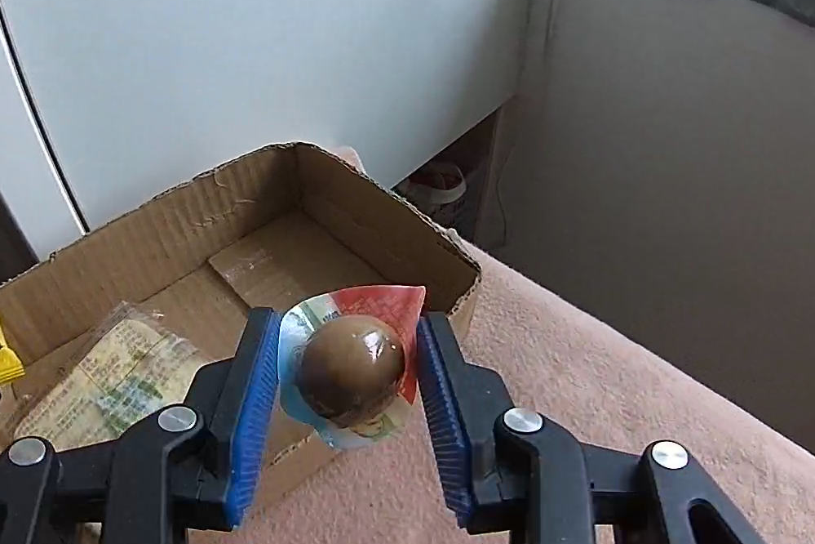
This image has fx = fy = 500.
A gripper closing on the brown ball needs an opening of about 23 millimetres.
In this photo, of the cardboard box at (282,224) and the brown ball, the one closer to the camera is the brown ball.
